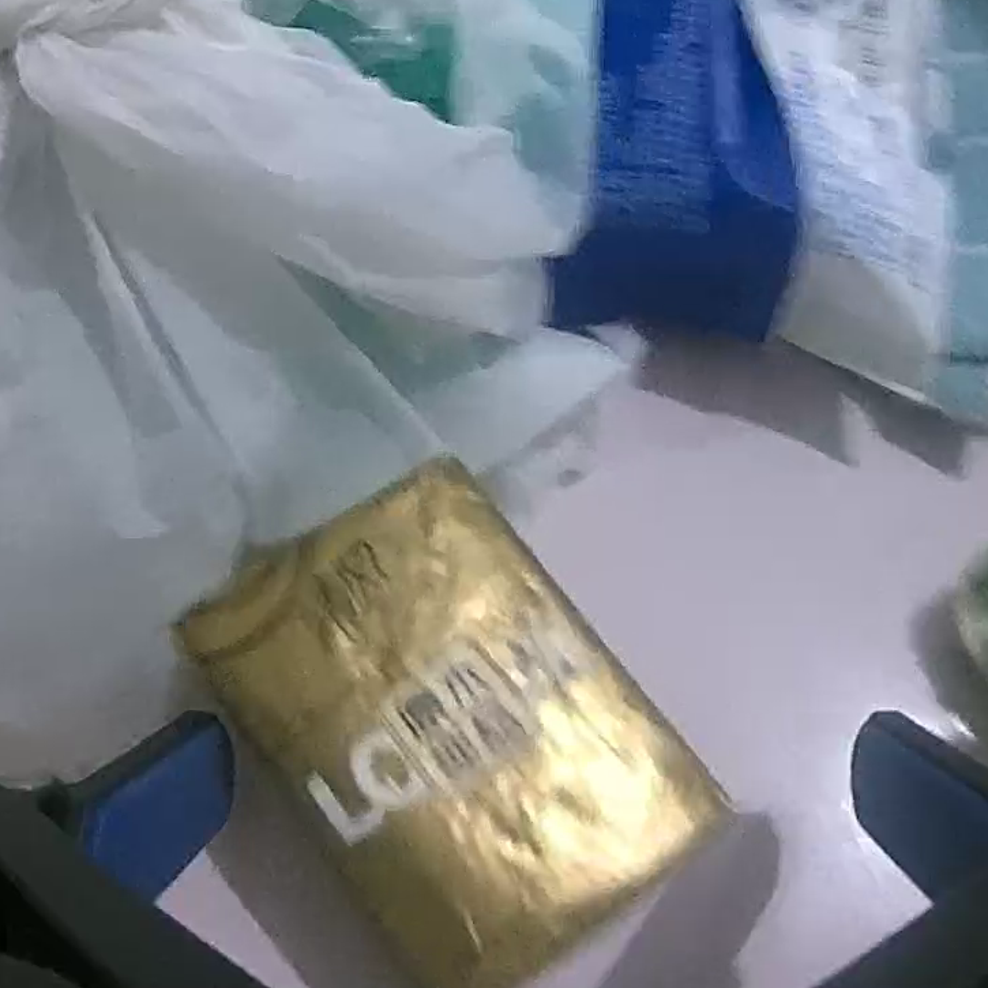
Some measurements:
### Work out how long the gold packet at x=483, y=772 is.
About 7.0 centimeters

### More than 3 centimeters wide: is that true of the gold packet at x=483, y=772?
Yes

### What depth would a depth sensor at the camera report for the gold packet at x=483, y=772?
About 13.8 centimeters

